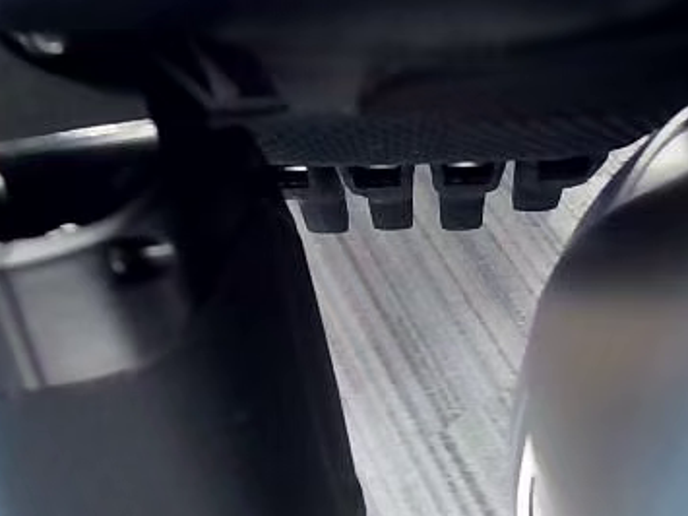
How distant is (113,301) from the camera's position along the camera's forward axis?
4.1cm

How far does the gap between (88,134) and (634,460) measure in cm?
8.5

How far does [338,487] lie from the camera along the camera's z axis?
69mm

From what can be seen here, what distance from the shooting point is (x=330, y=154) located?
2.80 inches

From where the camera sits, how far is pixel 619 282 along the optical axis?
96mm

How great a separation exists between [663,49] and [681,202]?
0.060m

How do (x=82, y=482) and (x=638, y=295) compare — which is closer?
(x=82, y=482)

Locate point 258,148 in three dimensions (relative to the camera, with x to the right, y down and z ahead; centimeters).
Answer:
(-0.9, -1.2, 6.6)

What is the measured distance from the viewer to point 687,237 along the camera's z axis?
9.0 centimetres

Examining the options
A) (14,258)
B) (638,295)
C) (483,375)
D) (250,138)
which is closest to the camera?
(14,258)

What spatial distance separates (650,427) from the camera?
0.084 meters

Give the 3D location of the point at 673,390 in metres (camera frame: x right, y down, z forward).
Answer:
(0.050, 0.020, 0.082)

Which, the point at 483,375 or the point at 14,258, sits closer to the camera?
the point at 14,258

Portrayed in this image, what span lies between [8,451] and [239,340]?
0.018 meters

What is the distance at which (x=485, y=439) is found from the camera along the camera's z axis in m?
0.589

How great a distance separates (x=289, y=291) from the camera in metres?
0.064

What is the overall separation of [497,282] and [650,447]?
1.821ft

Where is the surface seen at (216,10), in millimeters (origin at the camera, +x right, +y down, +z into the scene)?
(-10, -19, 47)

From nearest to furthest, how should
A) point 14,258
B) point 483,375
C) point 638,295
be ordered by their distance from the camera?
point 14,258, point 638,295, point 483,375

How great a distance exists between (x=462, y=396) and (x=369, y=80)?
0.597 m

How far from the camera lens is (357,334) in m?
0.696

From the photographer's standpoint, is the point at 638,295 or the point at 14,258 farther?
the point at 638,295

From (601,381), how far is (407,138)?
0.057 meters
